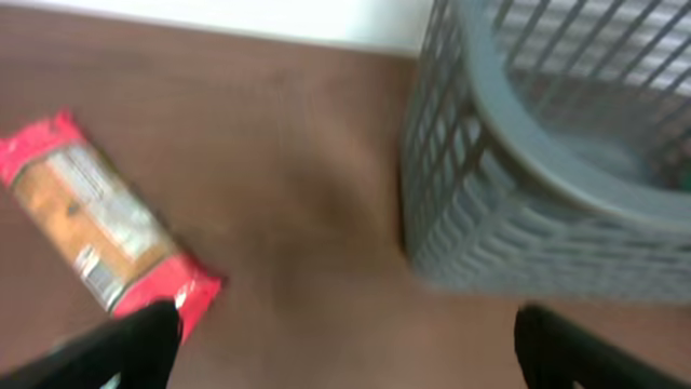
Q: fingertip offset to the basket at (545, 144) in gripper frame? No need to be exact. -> Right: 0.08 m / up: 0.03 m / forward: 0.06 m
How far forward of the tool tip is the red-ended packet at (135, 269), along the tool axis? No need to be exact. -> 0.19 m
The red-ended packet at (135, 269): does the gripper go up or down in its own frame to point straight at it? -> Down
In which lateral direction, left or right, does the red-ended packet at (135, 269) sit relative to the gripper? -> Left
